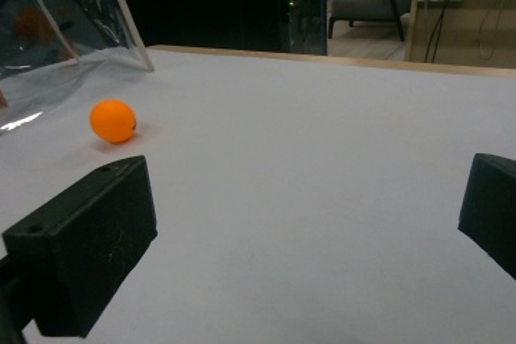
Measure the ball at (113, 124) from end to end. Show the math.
Real size ≈ 4.2 cm
Endpoints: (113, 99), (113, 144)
Size in pixels = 144 - 99 = 45 px
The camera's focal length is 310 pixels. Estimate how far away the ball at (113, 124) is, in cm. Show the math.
Distance = focal length · real size / size in pixels = 310 · 4.2 / 45 = 28.9 cm
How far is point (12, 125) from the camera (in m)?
0.364
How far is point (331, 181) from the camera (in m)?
0.222
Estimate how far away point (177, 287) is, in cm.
16.2
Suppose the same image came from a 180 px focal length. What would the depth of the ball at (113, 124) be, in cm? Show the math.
Distance = focal length · real size / size in pixels = 180 · 4.2 / 45 = 16.8 cm
